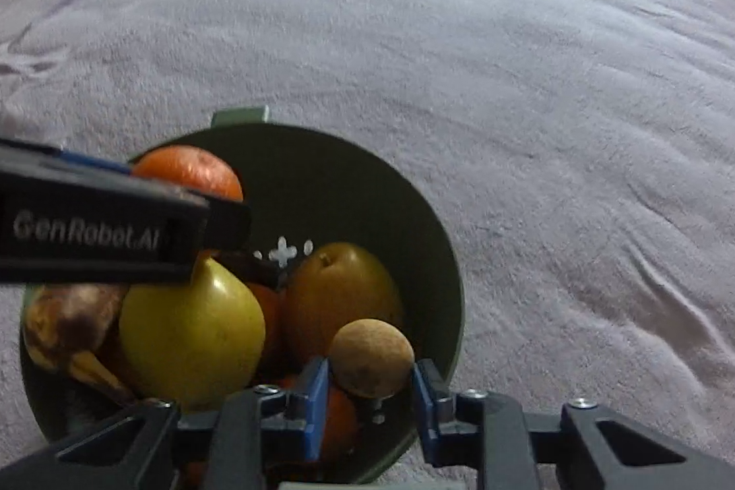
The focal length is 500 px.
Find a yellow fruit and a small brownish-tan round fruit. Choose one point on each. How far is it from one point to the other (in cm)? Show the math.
Yellow fruit: pixel (190, 340), depth ≈ 17.2 cm
Small brownish-tan round fruit: pixel (370, 355), depth ≈ 13.8 cm
Difference across the image ≈ 6.6 cm
Depth difference = 17.2 - 13.8 = 3.4 cm
Total distance = √(difference across the image² + depth difference²) = √(6.6² + 3.4²) = 7.4 cm
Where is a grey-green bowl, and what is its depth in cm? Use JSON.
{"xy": [311, 186], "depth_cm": 26.0}
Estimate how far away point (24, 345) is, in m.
0.169
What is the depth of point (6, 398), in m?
0.217
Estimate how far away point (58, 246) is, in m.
0.071
